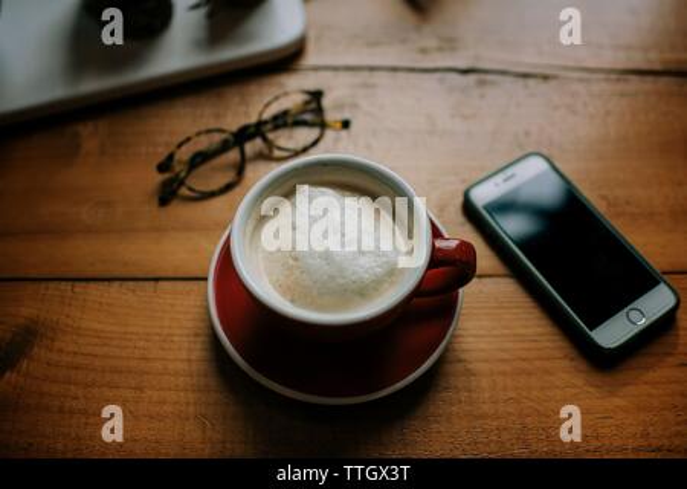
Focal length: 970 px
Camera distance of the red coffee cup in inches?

19.9 inches

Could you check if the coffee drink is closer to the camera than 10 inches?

No

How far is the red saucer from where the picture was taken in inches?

22.1 inches

